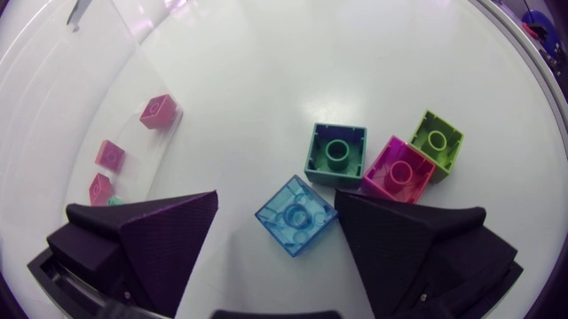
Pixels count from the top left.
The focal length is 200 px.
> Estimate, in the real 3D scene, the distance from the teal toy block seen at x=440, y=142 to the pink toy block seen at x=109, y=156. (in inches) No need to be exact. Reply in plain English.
The teal toy block seen at x=440, y=142 and the pink toy block seen at x=109, y=156 are 9 inches apart.
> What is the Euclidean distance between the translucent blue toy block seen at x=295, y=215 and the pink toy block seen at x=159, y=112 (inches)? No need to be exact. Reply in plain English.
The direct distance between the translucent blue toy block seen at x=295, y=215 and the pink toy block seen at x=159, y=112 works out to 6 inches.
